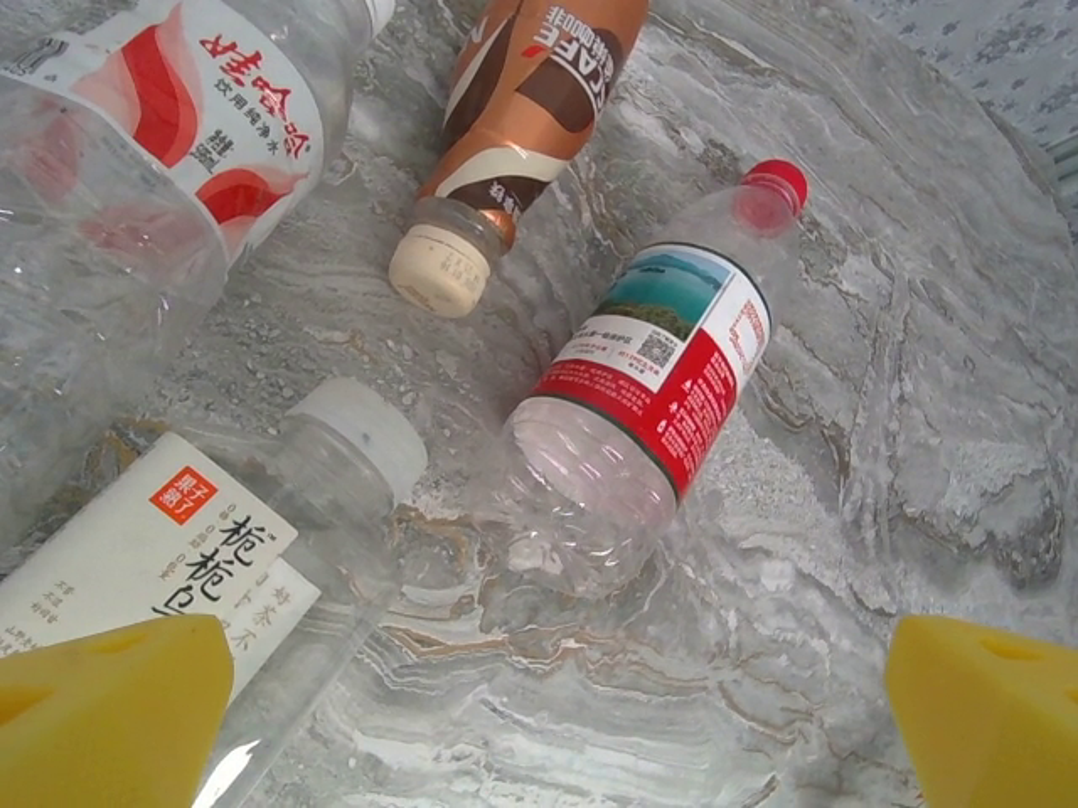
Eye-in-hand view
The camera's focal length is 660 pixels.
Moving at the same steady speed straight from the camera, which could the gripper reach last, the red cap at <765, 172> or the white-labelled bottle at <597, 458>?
the red cap
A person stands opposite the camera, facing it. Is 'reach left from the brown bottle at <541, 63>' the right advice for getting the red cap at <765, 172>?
yes
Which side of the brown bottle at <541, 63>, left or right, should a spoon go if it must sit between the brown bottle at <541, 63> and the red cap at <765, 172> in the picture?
right
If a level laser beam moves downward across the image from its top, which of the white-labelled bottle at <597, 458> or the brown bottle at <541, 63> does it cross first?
the brown bottle
